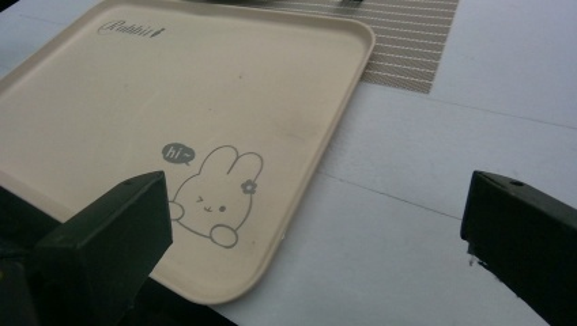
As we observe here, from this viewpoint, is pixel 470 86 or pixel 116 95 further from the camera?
pixel 116 95

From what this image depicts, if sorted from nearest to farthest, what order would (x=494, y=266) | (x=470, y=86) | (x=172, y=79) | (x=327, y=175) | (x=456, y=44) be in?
(x=494, y=266) → (x=327, y=175) → (x=470, y=86) → (x=456, y=44) → (x=172, y=79)

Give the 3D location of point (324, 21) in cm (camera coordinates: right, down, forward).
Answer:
(3.6, -13.8, 28.8)

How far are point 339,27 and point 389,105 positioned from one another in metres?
0.103

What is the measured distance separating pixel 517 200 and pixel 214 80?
0.854 ft

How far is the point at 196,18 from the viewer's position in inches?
13.73

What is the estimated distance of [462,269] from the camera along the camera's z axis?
0.537 ft

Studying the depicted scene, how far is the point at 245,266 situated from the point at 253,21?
0.260 m

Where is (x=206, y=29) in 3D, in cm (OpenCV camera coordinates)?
(-9.2, -15.1, 33.2)

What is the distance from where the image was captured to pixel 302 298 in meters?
0.169

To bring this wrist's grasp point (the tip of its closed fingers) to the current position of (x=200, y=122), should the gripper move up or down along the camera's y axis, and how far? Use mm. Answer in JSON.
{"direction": "up", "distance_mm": 41}

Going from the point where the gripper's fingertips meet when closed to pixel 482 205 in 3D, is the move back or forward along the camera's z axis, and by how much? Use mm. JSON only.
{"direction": "back", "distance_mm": 29}

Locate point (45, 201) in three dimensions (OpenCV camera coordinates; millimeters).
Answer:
(-194, 32, 235)

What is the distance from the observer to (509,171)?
0.190 m

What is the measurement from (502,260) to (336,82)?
199mm

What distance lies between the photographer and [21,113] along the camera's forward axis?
12.08 inches

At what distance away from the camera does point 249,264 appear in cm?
18.3

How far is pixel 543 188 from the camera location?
181 millimetres

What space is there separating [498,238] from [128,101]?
309 millimetres

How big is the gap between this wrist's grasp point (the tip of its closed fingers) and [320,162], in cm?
10.5

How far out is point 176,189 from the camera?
0.222 m

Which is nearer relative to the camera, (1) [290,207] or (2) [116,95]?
(1) [290,207]

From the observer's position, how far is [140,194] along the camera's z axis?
7.5 cm

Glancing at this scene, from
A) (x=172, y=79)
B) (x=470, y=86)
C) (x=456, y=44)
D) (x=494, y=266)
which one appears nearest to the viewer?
(x=494, y=266)

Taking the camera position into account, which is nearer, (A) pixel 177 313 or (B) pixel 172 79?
(A) pixel 177 313

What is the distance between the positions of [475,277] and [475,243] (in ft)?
0.313

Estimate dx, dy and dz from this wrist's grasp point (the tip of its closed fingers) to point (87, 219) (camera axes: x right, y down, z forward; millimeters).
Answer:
(-52, 6, -49)
